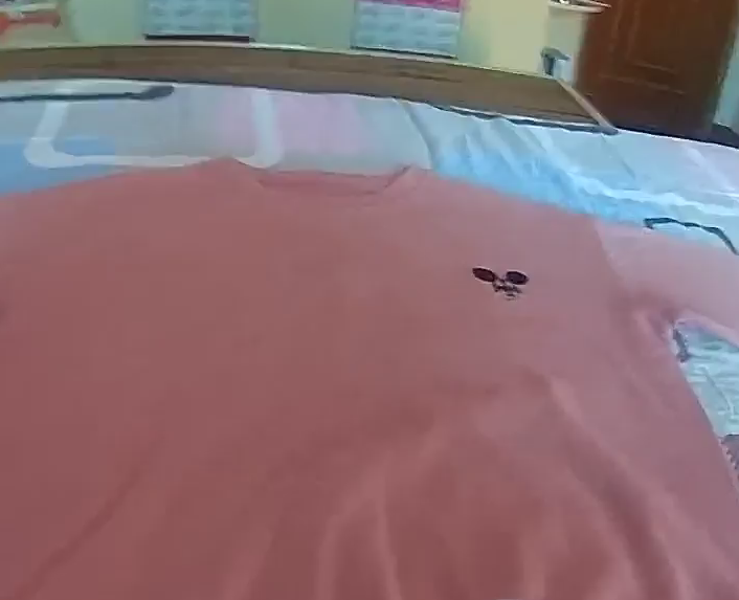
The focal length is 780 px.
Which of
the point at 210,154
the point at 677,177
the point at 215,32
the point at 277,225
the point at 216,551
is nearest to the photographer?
the point at 216,551

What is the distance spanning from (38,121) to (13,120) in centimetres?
3.0

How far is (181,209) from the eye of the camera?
2.093 ft

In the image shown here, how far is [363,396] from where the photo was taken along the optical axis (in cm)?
48.1

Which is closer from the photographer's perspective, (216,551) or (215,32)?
(216,551)

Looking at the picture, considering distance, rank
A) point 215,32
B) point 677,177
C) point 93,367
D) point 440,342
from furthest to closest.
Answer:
point 215,32 > point 677,177 > point 440,342 > point 93,367

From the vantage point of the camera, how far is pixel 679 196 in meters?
0.841

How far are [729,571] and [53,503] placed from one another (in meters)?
0.391

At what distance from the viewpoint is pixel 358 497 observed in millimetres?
410

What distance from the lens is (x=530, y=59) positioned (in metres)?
2.963

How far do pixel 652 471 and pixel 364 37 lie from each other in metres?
2.591

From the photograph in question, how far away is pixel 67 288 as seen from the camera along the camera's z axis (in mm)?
531

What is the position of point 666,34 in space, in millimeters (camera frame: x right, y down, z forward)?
(1470, -1320, 3444)

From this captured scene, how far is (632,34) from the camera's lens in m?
3.426

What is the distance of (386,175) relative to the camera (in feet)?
2.438

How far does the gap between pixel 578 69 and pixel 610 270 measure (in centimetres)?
311.0

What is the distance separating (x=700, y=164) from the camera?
3.077ft

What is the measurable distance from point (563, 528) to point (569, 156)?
1.802ft

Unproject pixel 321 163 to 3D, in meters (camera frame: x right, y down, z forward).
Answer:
(-0.044, -0.133, 0.750)

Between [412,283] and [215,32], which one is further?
[215,32]

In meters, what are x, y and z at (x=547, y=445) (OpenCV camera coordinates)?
(0.113, 0.087, 0.472)

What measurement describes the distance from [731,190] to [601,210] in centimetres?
25.4

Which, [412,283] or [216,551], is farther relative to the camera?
[412,283]
